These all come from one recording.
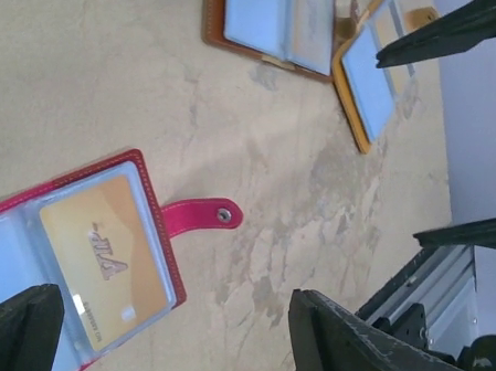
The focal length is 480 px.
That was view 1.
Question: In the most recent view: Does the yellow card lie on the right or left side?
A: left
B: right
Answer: A

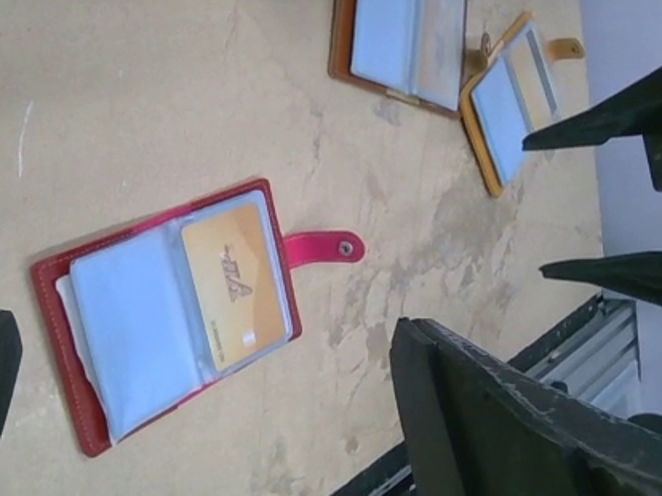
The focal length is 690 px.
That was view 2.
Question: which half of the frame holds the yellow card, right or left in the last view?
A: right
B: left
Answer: B

